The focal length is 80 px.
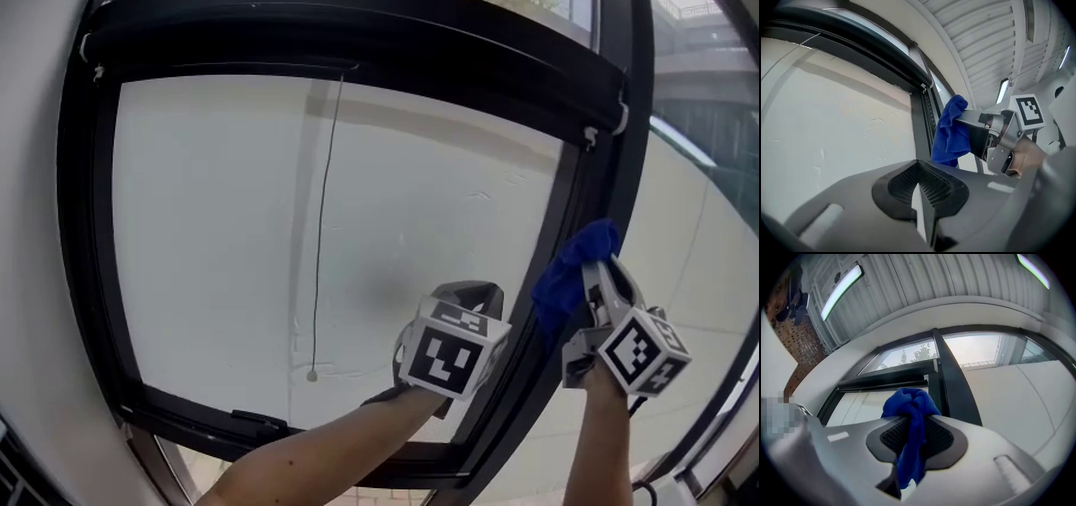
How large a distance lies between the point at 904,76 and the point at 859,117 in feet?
0.583

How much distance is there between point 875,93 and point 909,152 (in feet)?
0.667

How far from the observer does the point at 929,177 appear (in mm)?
83

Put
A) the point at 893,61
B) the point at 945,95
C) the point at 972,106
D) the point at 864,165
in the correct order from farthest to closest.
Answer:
the point at 972,106 → the point at 945,95 → the point at 893,61 → the point at 864,165

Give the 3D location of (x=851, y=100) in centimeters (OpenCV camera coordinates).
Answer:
(-15.8, -5.8, 14.6)

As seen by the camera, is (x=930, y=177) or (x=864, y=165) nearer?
(x=930, y=177)

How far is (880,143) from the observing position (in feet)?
0.579

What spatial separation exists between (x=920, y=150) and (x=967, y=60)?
1735 millimetres

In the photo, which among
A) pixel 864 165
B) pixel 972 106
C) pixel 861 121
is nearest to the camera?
pixel 864 165

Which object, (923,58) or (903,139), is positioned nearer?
(903,139)

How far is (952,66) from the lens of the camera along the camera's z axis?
105.4 cm

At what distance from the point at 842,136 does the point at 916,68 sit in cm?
28.3

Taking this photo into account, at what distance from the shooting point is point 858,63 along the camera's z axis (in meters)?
0.160

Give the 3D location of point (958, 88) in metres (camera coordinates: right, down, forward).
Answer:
(0.858, -0.804, 1.523)

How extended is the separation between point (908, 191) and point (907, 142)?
6.40 inches

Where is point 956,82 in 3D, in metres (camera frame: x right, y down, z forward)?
(0.751, -0.857, 1.360)

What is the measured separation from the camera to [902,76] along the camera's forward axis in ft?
0.715

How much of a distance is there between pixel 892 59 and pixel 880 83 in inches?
3.50

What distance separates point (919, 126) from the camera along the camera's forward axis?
265 mm

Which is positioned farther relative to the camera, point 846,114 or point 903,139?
point 903,139

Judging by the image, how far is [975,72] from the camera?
1270mm

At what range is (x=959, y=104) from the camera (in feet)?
0.571

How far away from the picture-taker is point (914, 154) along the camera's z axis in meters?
0.245
